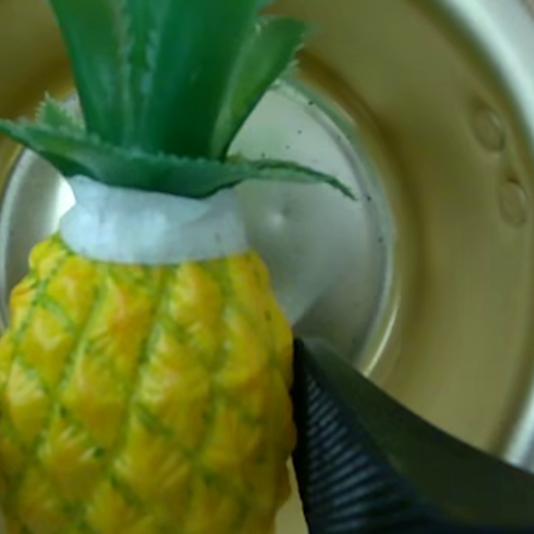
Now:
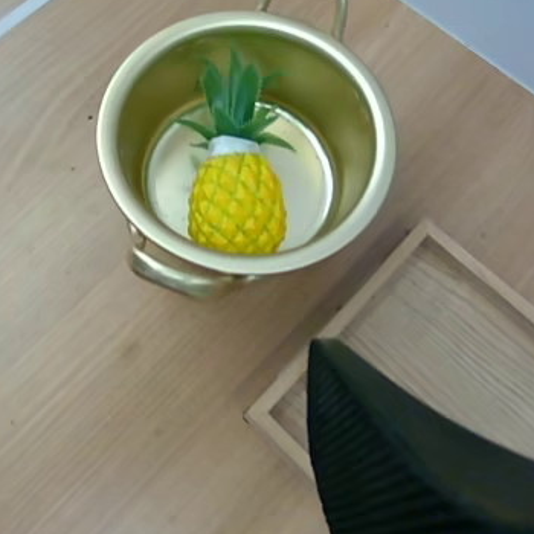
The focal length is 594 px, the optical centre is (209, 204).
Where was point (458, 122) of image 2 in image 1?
out of view
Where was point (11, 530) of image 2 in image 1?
out of view
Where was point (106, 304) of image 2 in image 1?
out of view
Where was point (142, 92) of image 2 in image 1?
out of view
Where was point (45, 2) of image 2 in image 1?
out of view
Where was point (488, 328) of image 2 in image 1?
out of view
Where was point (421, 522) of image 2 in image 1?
on the gripper
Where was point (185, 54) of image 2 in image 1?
out of view
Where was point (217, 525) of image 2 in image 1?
out of view
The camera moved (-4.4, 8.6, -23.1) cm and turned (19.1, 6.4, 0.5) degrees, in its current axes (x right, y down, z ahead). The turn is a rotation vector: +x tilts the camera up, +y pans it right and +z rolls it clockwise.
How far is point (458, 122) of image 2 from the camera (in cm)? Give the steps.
Match in image 1: out of view, so can't triangulate
Estimated depth ≈ 41.5 cm
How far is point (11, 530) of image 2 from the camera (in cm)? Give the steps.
Match in image 1: out of view, so can't triangulate
Estimated depth ≈ 31.3 cm
